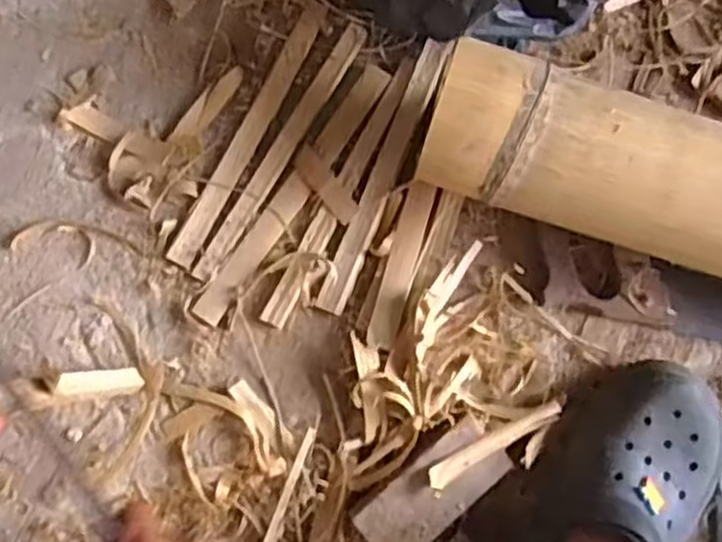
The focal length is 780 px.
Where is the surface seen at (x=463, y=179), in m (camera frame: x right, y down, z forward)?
(0.077, -0.069, 0.589)

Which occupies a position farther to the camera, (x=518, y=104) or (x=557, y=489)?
(x=557, y=489)

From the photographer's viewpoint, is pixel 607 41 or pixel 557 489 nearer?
pixel 557 489

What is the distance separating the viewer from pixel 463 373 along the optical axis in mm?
661

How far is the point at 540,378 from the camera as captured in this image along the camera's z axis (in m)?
0.670

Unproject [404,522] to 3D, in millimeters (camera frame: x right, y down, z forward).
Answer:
(35, 201, 635)

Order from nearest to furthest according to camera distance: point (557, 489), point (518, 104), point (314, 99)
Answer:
point (518, 104)
point (557, 489)
point (314, 99)

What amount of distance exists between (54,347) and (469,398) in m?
0.351

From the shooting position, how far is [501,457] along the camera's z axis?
64.7 centimetres

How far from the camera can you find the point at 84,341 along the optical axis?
0.668 m

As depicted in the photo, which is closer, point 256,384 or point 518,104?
point 518,104

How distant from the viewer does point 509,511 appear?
66.4 cm

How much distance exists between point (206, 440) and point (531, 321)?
0.293 metres

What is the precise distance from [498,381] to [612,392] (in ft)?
0.306

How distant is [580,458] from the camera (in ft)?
2.099

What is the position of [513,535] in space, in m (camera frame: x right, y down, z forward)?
(0.126, 0.218, 0.653)

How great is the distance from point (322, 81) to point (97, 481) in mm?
395

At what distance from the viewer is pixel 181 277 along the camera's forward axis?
67.6cm

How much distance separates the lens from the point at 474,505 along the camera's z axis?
0.662m

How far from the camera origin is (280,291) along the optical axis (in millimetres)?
669

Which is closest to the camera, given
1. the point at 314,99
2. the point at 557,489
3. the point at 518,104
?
the point at 518,104

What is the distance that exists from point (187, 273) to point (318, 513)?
0.230m

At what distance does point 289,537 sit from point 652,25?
56.9 cm
